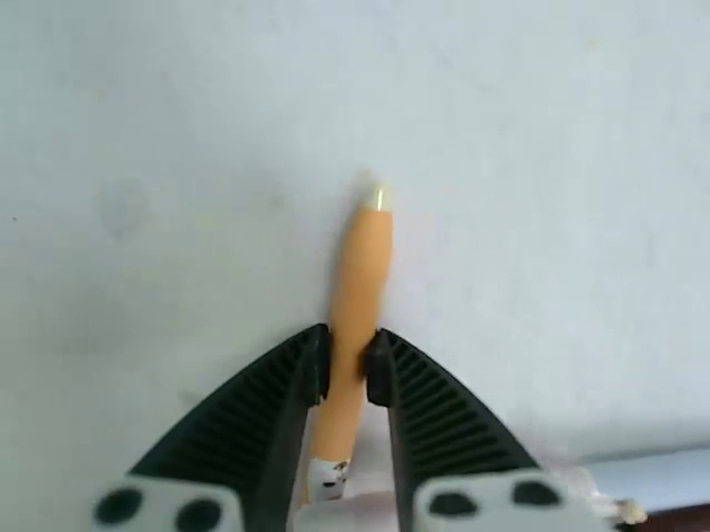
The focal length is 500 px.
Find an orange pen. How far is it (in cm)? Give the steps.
Position in the image: (361, 277)
Endpoints: (322, 498), (377, 186)
Span in the image = sqrt((377 - 322)^2 + (498 - 186)^2) = 317 px
Physical span: about 8.4 cm
Distance = focal length * physical span / span in the image = 500 * 8.4 / 317 = 13.2 cm
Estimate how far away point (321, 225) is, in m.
0.125
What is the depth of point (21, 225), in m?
0.128
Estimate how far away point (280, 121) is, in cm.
11.9
